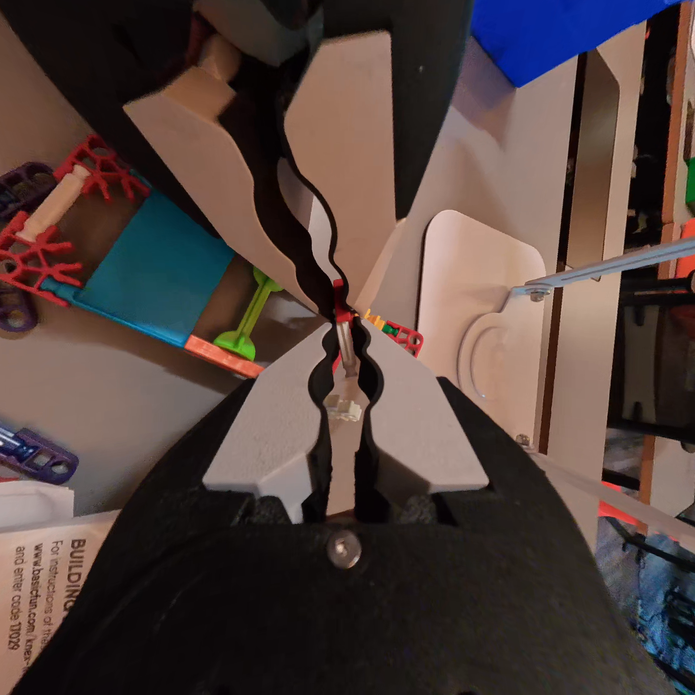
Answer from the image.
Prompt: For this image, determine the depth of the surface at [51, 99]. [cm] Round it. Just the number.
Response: 11

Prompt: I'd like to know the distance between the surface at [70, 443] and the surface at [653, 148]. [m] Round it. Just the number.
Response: 2.04

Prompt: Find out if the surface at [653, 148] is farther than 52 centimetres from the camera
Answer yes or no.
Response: Yes

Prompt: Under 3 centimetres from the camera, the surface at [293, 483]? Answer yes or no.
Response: No

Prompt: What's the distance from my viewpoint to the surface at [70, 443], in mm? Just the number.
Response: 117

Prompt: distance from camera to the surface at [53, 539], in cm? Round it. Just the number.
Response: 10

